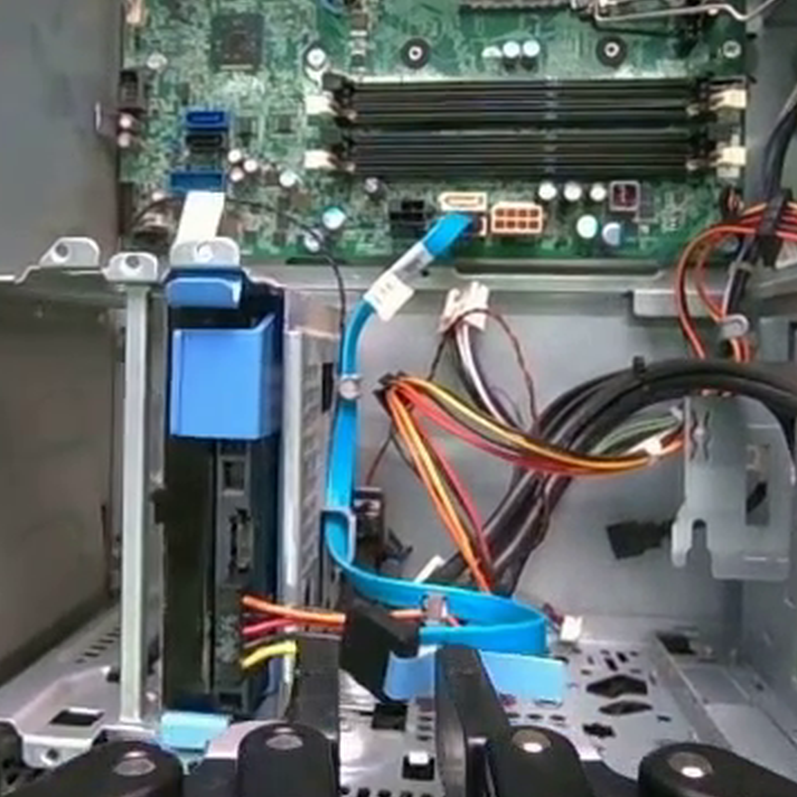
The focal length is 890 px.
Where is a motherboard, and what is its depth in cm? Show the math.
Pixel: (415, 3)
Endpoints: (126, 29), (746, 29)
Apparent size = 746 - 126 = 620 px
True size ~ 24.2 cm
Depth = focal length * true size / apparent size = 890 * 24.2 / 620 = 34.7 cm
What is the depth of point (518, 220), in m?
0.331
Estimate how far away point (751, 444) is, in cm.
28.9
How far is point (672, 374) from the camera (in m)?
0.290
